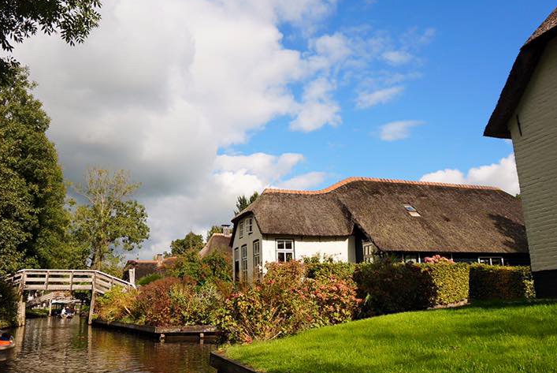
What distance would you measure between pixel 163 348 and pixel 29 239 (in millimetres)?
17941

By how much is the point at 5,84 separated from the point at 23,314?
1206 inches

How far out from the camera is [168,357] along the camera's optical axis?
15.6 meters

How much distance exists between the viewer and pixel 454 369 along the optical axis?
552 centimetres

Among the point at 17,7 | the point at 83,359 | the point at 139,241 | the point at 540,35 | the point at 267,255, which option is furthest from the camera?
the point at 139,241

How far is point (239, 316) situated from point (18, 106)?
26181mm

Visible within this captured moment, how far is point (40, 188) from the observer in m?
31.1

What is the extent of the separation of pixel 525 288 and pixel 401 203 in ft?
38.1

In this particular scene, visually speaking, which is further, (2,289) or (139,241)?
(139,241)

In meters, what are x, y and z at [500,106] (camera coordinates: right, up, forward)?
(5.95, 2.15, 12.30)

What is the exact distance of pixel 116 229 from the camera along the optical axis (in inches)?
1927

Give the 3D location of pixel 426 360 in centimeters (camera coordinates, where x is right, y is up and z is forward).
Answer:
(194, -228, 614)

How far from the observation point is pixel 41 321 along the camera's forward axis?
46.8 m

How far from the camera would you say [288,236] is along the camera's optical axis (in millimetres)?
29081

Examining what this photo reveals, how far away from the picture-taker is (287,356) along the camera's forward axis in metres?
8.13

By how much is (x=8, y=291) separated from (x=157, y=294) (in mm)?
11822

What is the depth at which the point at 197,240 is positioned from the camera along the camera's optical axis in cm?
7177

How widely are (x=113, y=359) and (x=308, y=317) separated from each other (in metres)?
7.34

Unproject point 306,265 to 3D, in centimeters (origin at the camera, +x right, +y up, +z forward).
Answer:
(119, -328, 1939)

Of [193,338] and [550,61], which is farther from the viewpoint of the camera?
[193,338]

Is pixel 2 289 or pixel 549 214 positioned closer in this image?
pixel 549 214

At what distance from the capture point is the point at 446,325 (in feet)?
28.1

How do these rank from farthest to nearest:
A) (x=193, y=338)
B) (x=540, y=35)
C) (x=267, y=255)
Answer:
(x=267, y=255) > (x=193, y=338) > (x=540, y=35)
